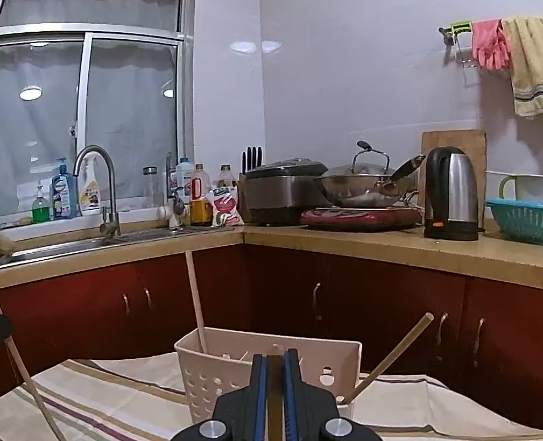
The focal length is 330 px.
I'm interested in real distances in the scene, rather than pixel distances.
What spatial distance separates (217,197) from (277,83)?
0.834m

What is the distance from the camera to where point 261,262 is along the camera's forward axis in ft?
3.376

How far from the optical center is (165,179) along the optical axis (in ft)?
4.856

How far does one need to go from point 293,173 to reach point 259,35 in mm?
1220

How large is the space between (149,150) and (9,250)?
2.904 ft

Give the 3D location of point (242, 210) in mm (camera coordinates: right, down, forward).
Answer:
(-116, -44, 1357)

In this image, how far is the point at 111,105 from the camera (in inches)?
59.57

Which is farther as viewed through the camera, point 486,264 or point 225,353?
point 486,264

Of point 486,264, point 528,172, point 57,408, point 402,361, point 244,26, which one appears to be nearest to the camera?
point 57,408

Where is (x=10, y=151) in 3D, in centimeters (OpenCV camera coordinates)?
(-123.1, -40.0, 119.8)

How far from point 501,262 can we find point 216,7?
1920 millimetres

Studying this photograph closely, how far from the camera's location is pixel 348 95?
55.22 inches

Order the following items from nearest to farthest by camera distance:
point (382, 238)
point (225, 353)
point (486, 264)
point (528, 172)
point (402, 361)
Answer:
point (225, 353) < point (486, 264) < point (402, 361) < point (382, 238) < point (528, 172)

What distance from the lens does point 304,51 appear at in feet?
5.200

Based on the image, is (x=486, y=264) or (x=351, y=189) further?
(x=351, y=189)

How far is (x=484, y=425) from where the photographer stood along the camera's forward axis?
1.089ft

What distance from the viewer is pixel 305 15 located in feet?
5.083

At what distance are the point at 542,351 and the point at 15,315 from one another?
115.4cm

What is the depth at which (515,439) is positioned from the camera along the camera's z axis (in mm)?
263

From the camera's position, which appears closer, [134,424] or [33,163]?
[134,424]

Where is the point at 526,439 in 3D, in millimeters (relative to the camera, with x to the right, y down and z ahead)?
(330, 257, 254)

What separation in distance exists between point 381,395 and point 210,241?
704 millimetres

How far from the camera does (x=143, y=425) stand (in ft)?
1.191
